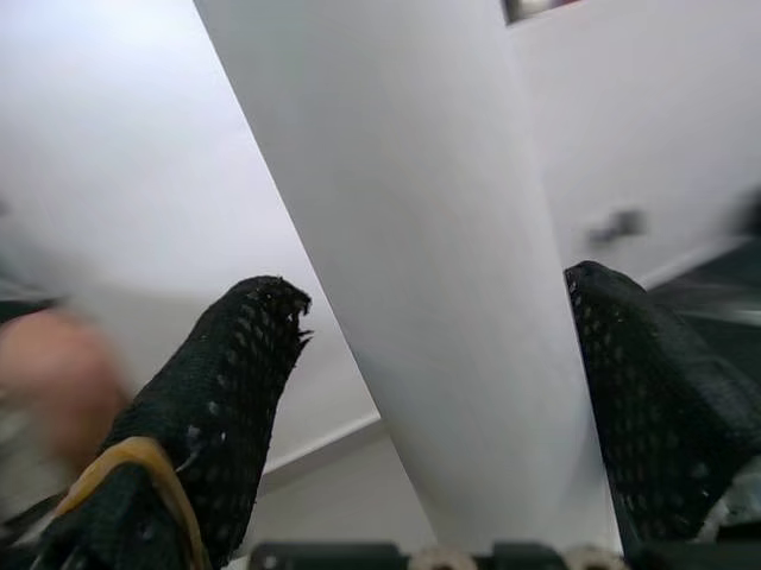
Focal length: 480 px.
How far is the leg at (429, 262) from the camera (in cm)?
6.9
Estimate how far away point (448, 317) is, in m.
0.066
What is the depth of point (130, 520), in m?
0.054
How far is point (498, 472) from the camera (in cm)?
7.6
